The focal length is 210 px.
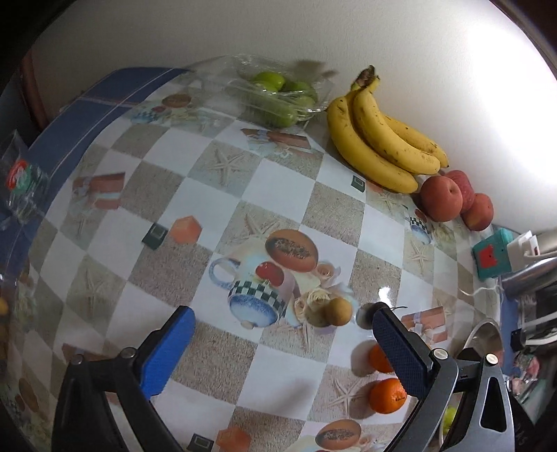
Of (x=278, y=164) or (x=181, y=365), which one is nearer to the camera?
(x=181, y=365)

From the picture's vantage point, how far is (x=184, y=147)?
0.716ft

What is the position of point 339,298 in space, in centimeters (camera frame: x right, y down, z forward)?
(5.2, 4.8, 18.4)

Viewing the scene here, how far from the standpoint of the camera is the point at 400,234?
9.68 inches

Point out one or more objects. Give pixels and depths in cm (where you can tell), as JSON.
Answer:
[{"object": "brown fruit", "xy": [338, 310], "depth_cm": 17.5}, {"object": "oranges", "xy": [388, 395], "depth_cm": 14.4}, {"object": "clear plastic pack", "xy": [278, 97]}]

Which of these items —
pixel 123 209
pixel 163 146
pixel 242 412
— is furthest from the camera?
pixel 163 146

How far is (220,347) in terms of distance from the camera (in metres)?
0.161

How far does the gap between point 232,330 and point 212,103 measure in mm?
312

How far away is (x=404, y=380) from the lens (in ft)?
0.228

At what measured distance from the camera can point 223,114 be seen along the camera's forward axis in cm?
25.8

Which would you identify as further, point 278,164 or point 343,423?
point 278,164

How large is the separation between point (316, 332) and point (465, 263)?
30.6 centimetres

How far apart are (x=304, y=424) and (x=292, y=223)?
0.664ft

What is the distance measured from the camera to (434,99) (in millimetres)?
231

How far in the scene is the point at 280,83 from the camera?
0.899ft

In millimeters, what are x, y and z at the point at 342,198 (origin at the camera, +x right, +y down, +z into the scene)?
(72, -55, 242)

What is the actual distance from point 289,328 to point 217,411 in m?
0.103

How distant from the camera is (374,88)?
22.0 centimetres
